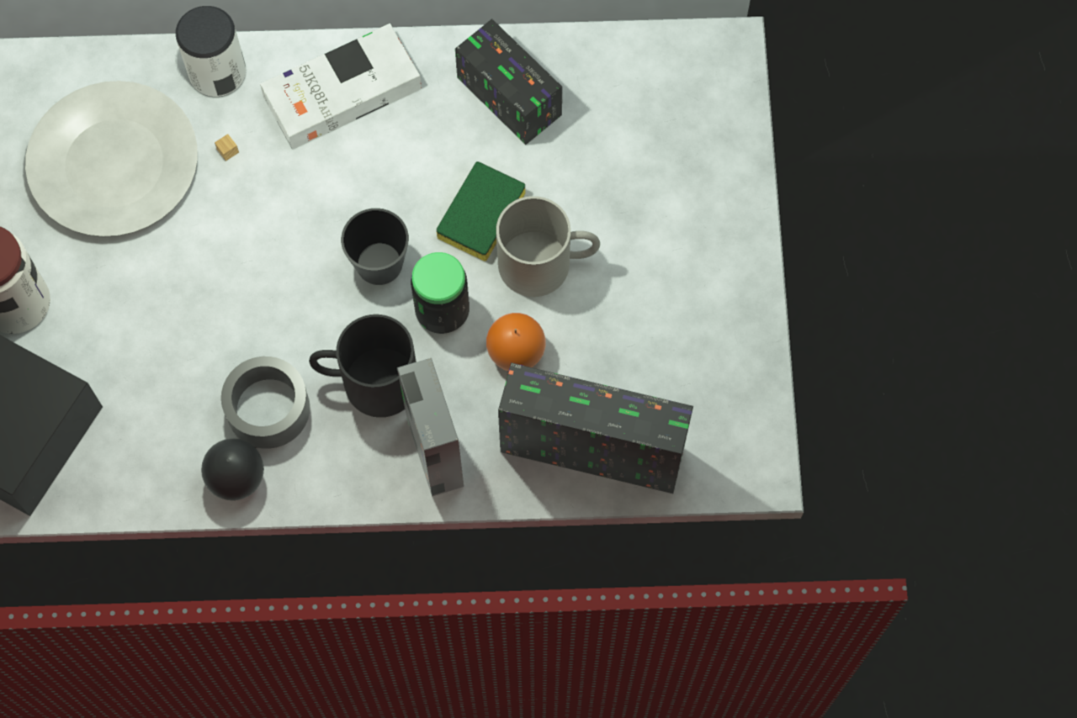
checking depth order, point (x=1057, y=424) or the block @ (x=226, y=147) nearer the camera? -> the block @ (x=226, y=147)
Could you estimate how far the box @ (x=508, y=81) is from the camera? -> 2.52 metres
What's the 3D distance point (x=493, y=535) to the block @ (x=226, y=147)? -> 1.00 metres
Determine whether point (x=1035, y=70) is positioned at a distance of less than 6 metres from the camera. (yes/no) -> yes
